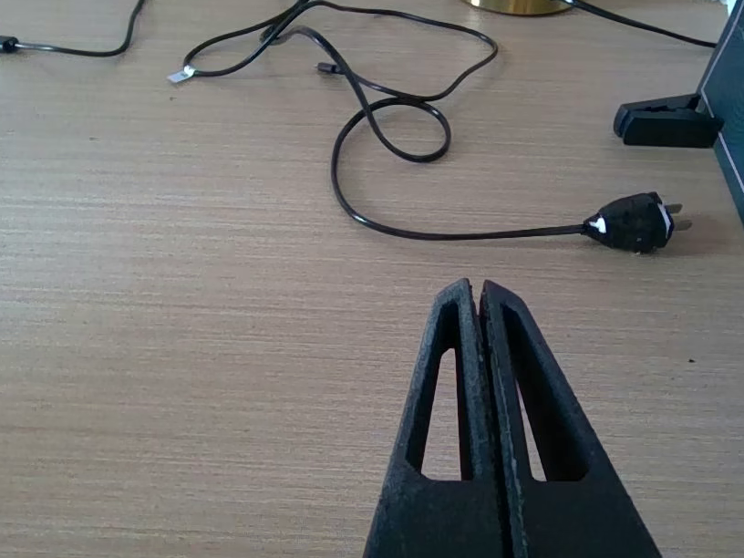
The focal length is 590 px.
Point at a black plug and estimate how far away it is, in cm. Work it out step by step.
Pixel: (633, 225)
Edges: (625, 198), (648, 252)
Apparent size = √((648 − 625)² + (252 − 198)²) = 59 px
Real size ≈ 3.4 cm
Distance from the camera = focal length × real size / apparent size = 590 × 3.4 / 59 = 34.0 cm
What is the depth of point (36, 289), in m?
0.314
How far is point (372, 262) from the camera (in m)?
0.336
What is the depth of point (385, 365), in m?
0.297
